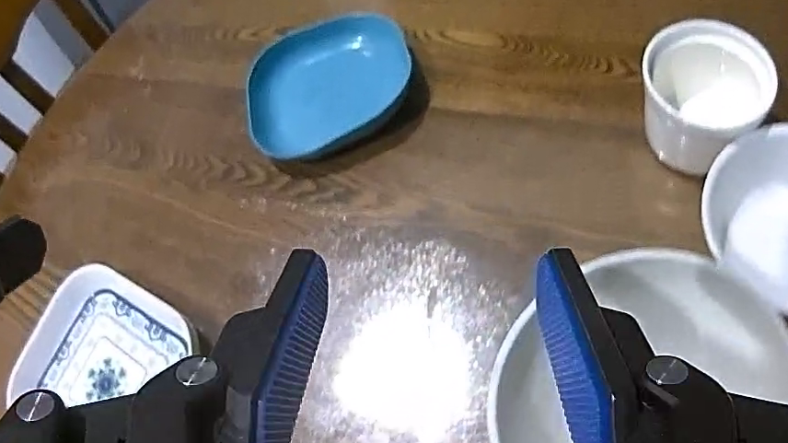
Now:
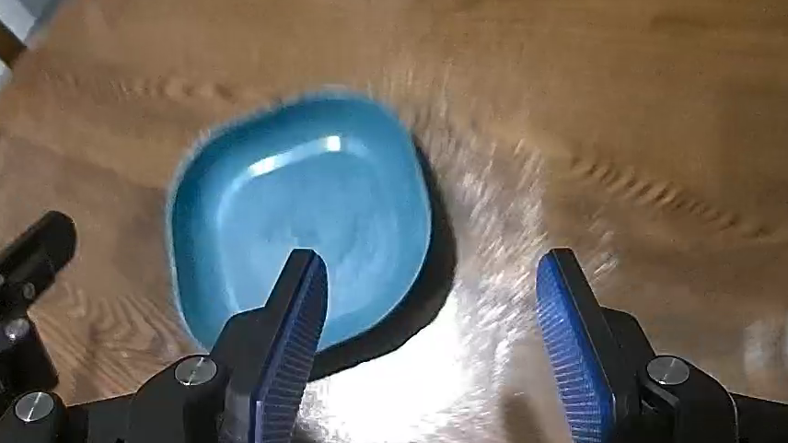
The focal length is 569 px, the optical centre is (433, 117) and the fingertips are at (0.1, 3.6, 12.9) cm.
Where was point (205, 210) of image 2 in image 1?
[268, 87]
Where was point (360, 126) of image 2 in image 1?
[374, 32]
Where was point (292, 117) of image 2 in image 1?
[326, 31]
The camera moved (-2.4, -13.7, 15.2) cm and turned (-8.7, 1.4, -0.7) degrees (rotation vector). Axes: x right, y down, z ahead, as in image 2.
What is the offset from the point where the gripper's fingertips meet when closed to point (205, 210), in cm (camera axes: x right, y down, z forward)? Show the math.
Same point in image 1: (268, 87)
Lens distortion: noticeable, but triangulation still works here
Without the rotation = (268, 87) rotated by (8.7, -1.4, 0.7) degrees = (250, -4)
Shift in y = -4 - 210 = -214 px
Pixels from centre = -4 - 117 = -121 px
Depth = (focal length × move down - pixels from centre × move ahead) / shift = (569 × (-13.7) - (-121) × 15.2) / (-214) = (-7795.3 - (-1839.2)) / (-214) = -5956.1 / (-214) = 27.8 cm
Right of the camera ≈ -12.0 cm
Down from the camera ≈ 4.9 cm
Offset = (right, down, depth) - fingertips = (-12.0, 4.9, 27.8) - (0.1, 3.6, 12.9) = (-12.1, 1.3, 14.9) cm
Would the fingertips close on that exact spot? no
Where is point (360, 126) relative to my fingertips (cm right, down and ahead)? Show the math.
Same point in image 1: (374, 32)
Lens distortion: small
Without the rotation = (374, 32) rotated by (8.7, -1.4, 0.7) degrees = (359, -60)
Shift in y = -60 - 126 = -186 px
Pixels from centre = -60 - 117 = -177 px
Depth = (focal length × move down - pixels from centre × move ahead) / shift = (569 × (-13.7) - (-177) × 15.2) / (-186) = (-7795.3 - (-2690.4)) / (-186) = -5104.9 / (-186) = 27.4 cm
Right of the camera = (x - centre x) × depth / focal length = (360 - 433) × 27.4 / 569 = -3.5 cm
Down from the camera = (y - centre y) × depth / focal length = (126 - 117) × 27.4 / 569 = 0.4 cm
Offset = (right, down, depth) - fingertips = (-3.5, 0.4, 27.4) - (0.1, 3.6, 12.9) = (-3.6, -3.2, 14.5) cm
Would the fingertips close on that exact spot? no
